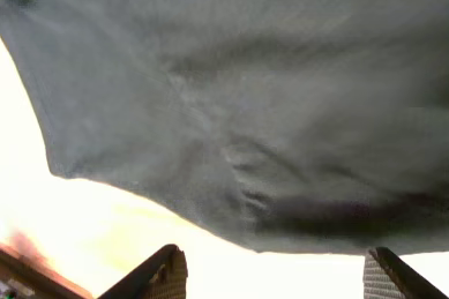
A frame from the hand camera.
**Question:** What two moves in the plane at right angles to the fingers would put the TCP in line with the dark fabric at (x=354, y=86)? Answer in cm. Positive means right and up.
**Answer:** 2.9, 3.0

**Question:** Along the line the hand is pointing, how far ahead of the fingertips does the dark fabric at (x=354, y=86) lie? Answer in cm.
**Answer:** 5.6

